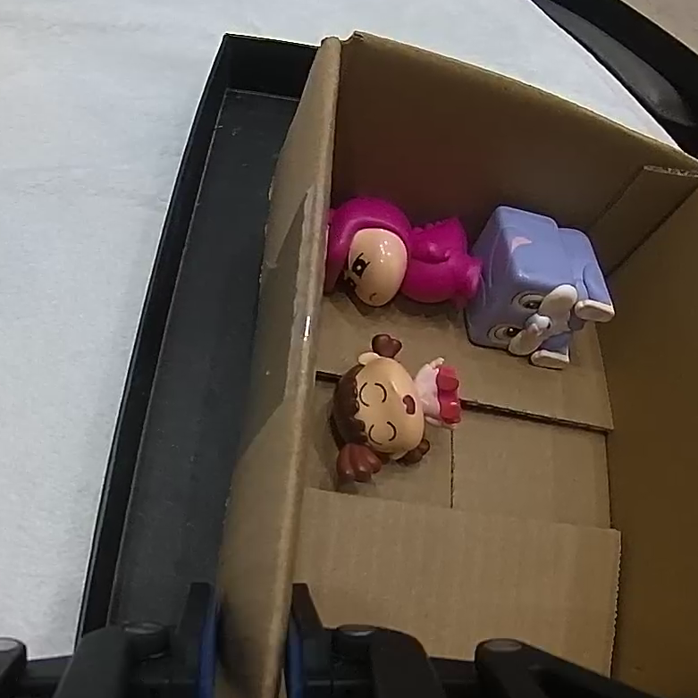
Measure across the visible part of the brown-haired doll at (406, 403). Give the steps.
Actual span ≈ 4.3 cm
Edge pixels: (332, 412), (458, 397)
Span in the image = sqrt((458 - 332)^2 + (412 - 397)^2) = 127 px
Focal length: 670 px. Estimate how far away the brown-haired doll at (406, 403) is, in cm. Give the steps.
Distance from the camera = focal length * actual span / span in the image = 670 * 4.3 / 127 = 22.7 cm
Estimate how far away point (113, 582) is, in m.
0.209
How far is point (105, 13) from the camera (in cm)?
32.7
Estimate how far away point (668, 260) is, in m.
0.211
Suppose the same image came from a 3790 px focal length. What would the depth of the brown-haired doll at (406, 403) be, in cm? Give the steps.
Distance from the camera = focal length * actual span / span in the image = 3790 * 4.3 / 127 = 128.3 cm
